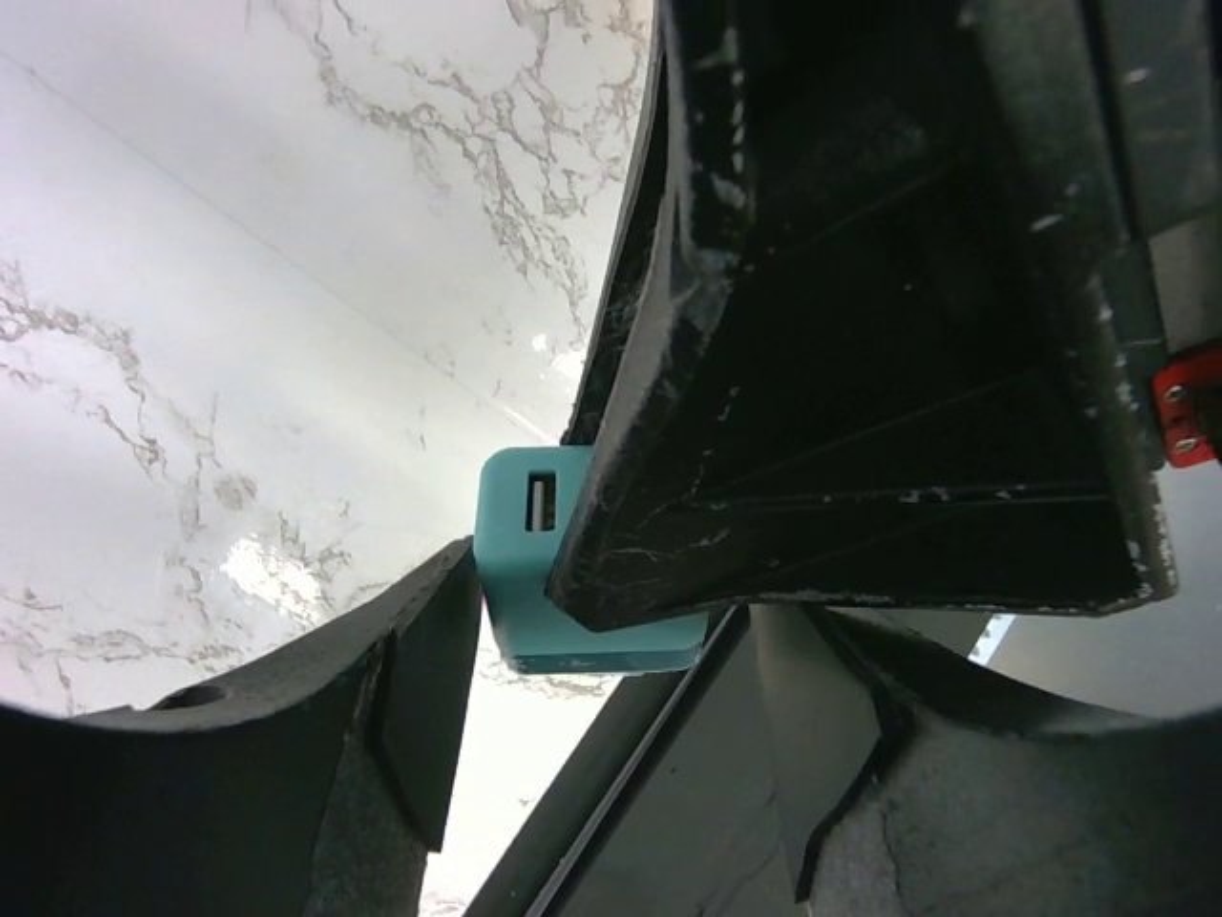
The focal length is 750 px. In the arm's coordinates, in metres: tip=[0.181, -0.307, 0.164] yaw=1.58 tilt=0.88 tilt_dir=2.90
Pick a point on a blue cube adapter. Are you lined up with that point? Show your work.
Blue cube adapter: pixel (527, 486)
Going straight down, the gripper lands at: (613, 554)
Gap right in the picture ≈ -0.020 m
Gap up in the picture ≈ 0.015 m
Picture right, in the arm's axes = (cos(yaw), sin(yaw)) = (cos(1.58), sin(1.58)) = (-0.009, 1.000)
Picture up, in the arm's axes = (-sin(yaw), cos(yaw)) = (-1.000, -0.009)
Move = gap right * picture right + gap up * picture up = -0.020 * (-0.009, 1.000) + 0.015 * (-1.000, -0.009) = (-0.015, -0.020) m
Goal = tip + move = (0.181, -0.307) + (-0.015, -0.020) = (0.166, -0.327) m
Length of the move = sqrt((-0.015)^2 + (-0.020)^2) = 0.025 m
Lined up (within 0.02 m)? 0.025 >= 0.02, so no
